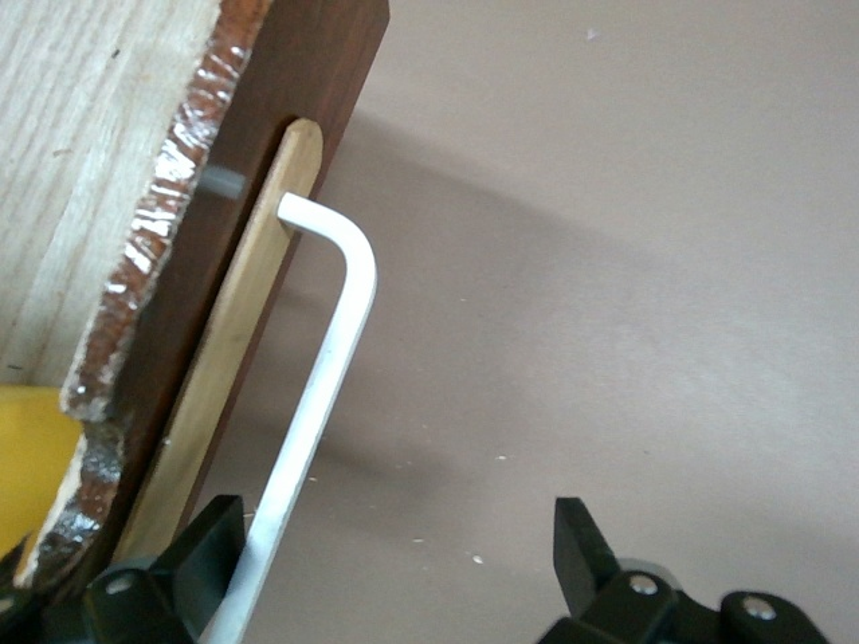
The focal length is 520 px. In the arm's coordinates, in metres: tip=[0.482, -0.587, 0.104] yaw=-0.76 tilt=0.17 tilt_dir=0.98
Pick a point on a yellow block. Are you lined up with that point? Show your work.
Yellow block: pixel (40, 436)
Where the gripper would land: (421, 463)
Error right in the picture ≈ -0.104 m
Error up in the picture ≈ 0.032 m
Picture right, in the arm's axes = (cos(yaw), sin(yaw)) = (cos(-0.76), sin(-0.76)) = (0.725, -0.689)
Picture up, in the arm's axes = (-sin(yaw), cos(yaw)) = (0.689, 0.725)
Move = error right × picture right + error up × picture up = -0.104 × (0.725, -0.689) + 0.032 × (0.689, 0.725) = (-0.053, 0.095) m
Target = tip + move = (0.482, -0.587) + (-0.053, 0.095) = (0.429, -0.492) m
Distance to move = √((-0.053)² + 0.095²) = 0.109 m
Lined up (within 0.02 m)? 0.109 ≥ 0.02, so no
